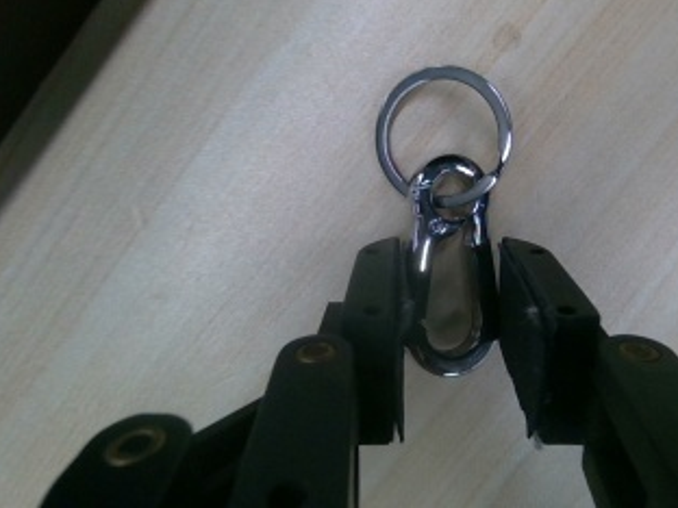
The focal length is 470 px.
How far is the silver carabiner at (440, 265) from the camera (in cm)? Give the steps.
True size: about 1.6 cm
Endpoints: (409, 265), (492, 265)
Size in the image = 492 - 409 = 83 px
Distance from the camera = focal length * true size / size in the image = 470 * 1.6 / 83 = 9.1 cm
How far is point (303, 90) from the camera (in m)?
0.10
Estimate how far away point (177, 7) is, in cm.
10.1
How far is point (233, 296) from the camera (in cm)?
11.1
